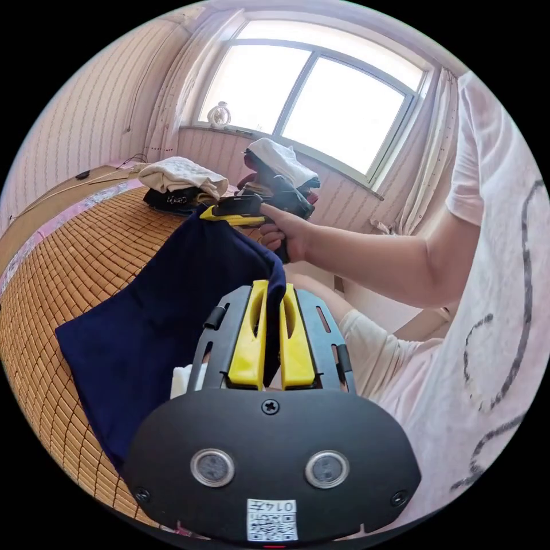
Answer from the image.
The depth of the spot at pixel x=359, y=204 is 1580 mm.
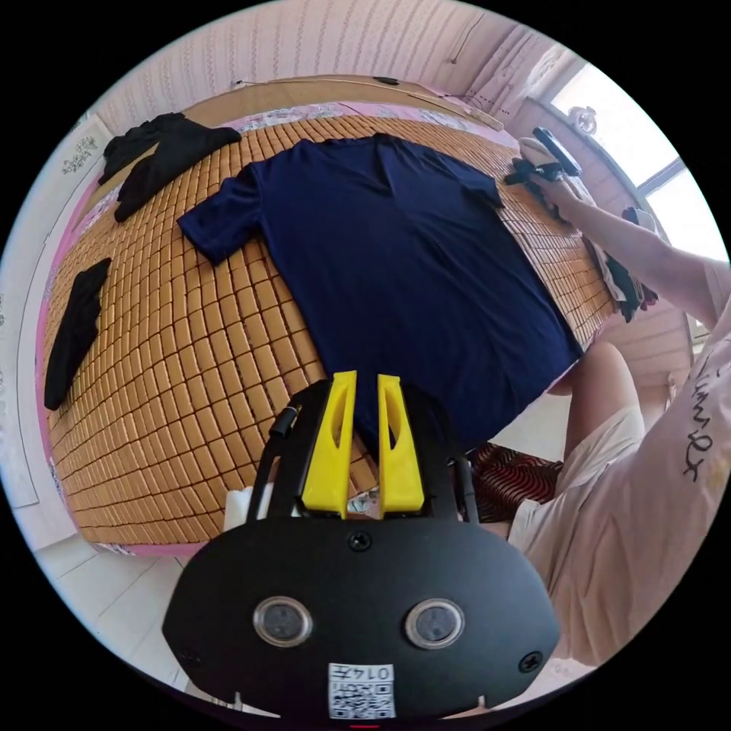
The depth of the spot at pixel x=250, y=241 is 291 mm.
